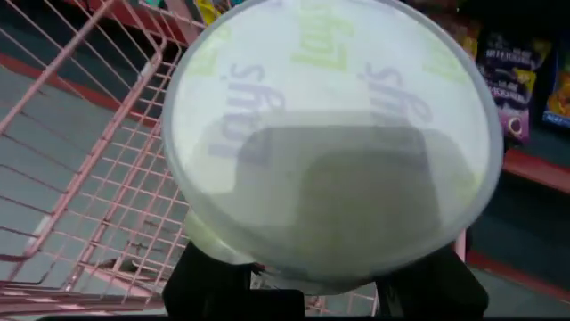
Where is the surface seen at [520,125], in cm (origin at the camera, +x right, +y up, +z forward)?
(39.9, 7.1, 49.7)

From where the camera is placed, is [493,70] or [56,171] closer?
[493,70]

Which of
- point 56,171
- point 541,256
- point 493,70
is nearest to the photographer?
point 493,70

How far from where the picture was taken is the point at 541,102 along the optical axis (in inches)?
20.57

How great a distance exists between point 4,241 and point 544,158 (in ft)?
4.665

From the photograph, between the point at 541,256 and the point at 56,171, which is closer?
the point at 541,256

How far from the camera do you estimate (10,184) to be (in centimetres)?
96.4

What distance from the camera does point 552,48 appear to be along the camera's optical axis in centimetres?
55.8

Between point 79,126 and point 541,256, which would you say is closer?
point 541,256

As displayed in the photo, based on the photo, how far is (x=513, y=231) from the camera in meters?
0.852

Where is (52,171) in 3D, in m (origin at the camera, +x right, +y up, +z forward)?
(-0.798, -0.017, 0.983)

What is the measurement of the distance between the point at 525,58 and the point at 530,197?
526 mm

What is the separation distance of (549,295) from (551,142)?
0.576m

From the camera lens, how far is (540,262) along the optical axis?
82.7 cm

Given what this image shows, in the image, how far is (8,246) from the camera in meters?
0.915

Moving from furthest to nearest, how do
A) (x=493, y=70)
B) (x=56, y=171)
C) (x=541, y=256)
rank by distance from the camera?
(x=56, y=171) > (x=541, y=256) > (x=493, y=70)

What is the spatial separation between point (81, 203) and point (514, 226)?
53.00 inches

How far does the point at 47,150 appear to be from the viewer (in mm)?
1014

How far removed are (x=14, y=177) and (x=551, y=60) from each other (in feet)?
4.925

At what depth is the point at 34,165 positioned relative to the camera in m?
0.988

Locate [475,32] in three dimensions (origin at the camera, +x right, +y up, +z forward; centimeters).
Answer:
(37.8, 26.9, 58.2)

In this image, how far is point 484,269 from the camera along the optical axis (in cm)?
82.7

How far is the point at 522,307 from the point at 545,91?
62.5 centimetres
